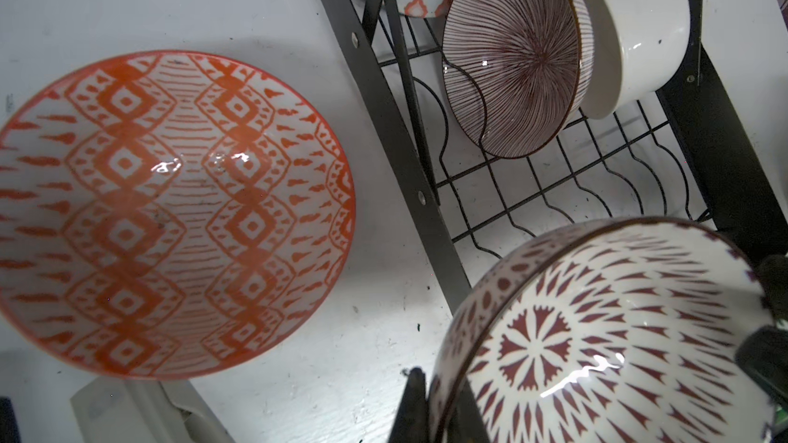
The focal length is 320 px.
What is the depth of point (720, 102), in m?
0.28
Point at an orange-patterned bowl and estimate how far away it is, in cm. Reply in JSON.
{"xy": [170, 203], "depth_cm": 15.4}
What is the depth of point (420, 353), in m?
0.22
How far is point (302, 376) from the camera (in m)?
0.20
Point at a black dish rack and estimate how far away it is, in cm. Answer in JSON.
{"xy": [665, 157], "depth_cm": 32.4}
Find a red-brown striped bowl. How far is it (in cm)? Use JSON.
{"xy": [517, 34], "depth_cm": 23.3}
